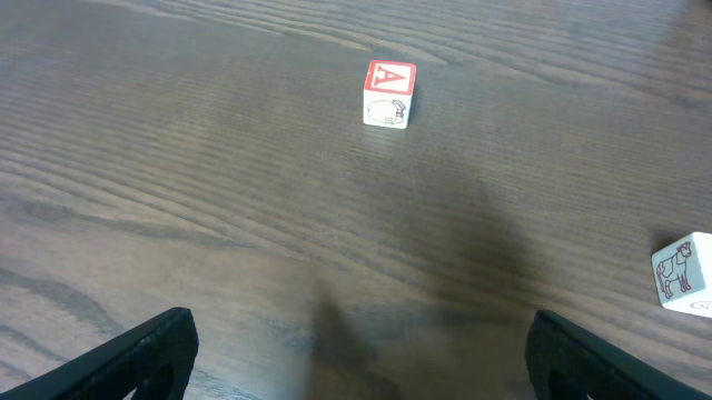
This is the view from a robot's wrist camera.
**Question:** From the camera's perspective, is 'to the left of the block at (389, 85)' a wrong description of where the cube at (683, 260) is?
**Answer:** yes

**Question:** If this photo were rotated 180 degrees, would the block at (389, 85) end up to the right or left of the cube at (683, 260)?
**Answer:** right

